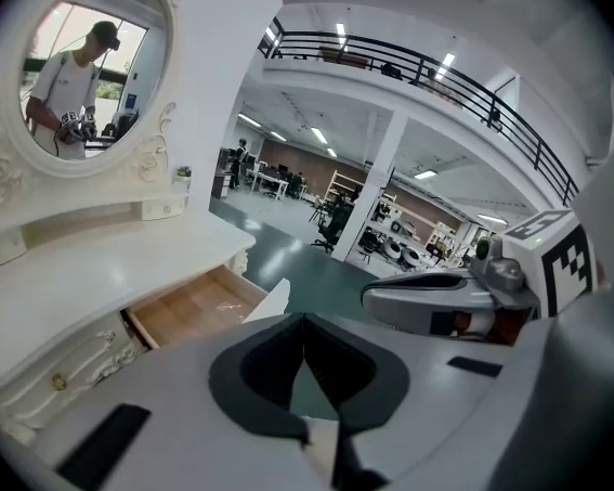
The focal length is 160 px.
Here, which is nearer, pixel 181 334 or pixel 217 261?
pixel 181 334

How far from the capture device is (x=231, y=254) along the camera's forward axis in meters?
0.485

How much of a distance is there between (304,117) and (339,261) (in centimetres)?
397.3

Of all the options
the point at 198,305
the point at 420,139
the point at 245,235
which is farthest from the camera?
the point at 420,139

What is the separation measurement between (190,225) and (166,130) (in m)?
0.375

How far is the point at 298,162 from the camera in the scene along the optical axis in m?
5.147

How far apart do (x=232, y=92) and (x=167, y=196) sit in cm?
60.8

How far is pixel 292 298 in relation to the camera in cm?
154.3

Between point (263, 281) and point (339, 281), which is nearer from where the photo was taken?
point (263, 281)

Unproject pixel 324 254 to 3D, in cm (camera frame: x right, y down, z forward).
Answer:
(29.6, 15.0, 278.3)

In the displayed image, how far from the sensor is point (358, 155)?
4.594 meters

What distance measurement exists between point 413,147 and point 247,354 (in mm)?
4415

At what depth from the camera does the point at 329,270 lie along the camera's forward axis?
2.336m

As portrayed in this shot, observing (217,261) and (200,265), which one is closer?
(200,265)

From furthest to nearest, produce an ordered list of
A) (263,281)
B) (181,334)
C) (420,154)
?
(420,154), (263,281), (181,334)

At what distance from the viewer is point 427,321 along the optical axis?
0.093 m

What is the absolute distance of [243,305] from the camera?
0.485 meters

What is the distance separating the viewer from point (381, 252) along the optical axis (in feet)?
8.542

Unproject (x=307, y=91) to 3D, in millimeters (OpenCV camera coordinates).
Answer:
(22, -2648, 2165)

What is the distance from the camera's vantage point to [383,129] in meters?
3.040

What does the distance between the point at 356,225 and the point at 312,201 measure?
3190 millimetres

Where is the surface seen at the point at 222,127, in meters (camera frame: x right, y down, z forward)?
(-0.420, -0.590, 0.646)

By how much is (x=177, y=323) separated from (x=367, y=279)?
8.424 ft
